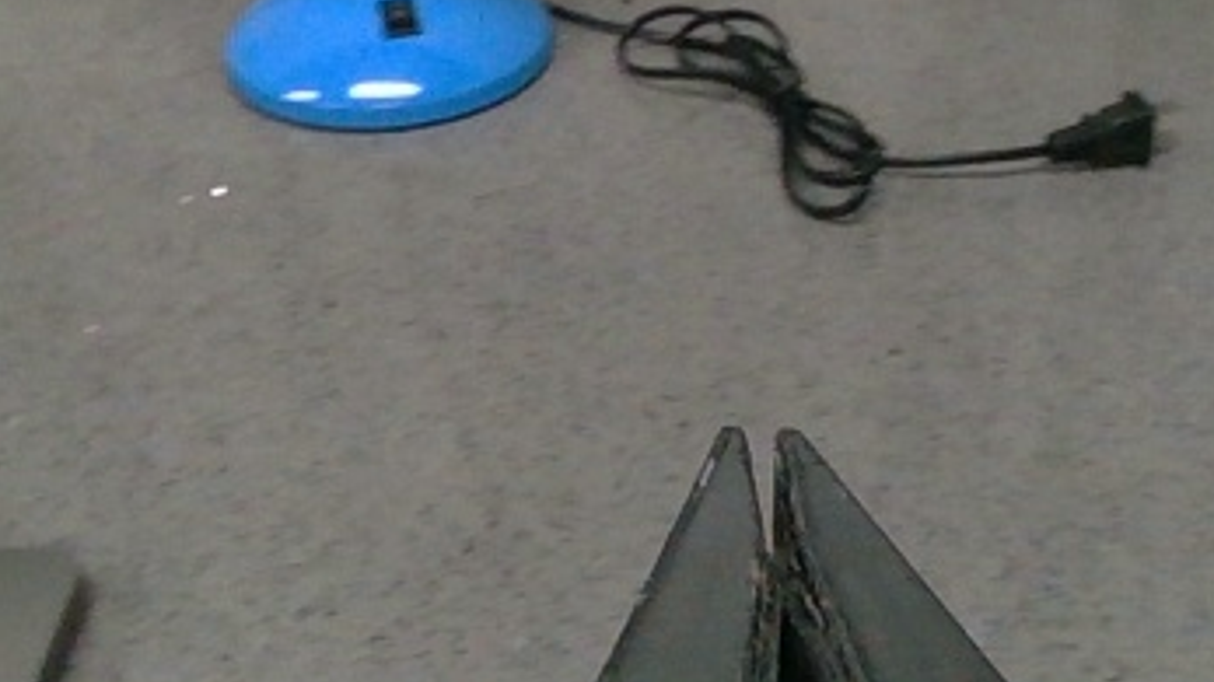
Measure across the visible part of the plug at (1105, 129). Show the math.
Real size ≈ 3.4 cm
Edges: (1065, 129), (1156, 129)
Apparent size = 1156 − 1065 = 91 px
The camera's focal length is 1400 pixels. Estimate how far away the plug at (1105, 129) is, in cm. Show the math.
Distance = focal length × real size / apparent size = 1400 × 3.4 / 91 = 52.3 cm
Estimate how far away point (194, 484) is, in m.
0.392
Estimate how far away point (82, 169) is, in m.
0.543
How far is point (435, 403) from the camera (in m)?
0.420
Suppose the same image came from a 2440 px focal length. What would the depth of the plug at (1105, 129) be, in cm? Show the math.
Distance = focal length × real size / apparent size = 2440 × 3.4 / 91 = 91.2 cm
